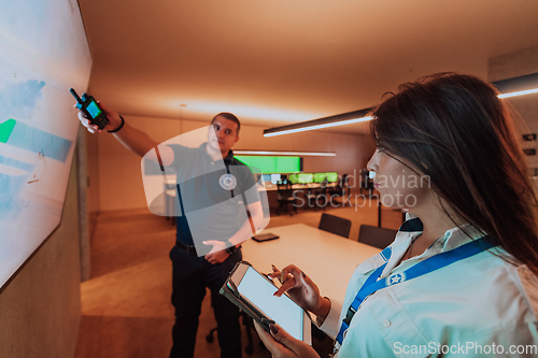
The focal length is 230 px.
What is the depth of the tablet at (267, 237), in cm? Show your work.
Endpoints: (252, 239), (277, 235)
Physical size ~ 27.0 cm
Apparent size = sqrt((277 - 252)**2 + (239 - 235)**2) = 25 px
Distance = focal length * physical size / apparent size = 230 * 27.0 / 25 = 248.4 cm
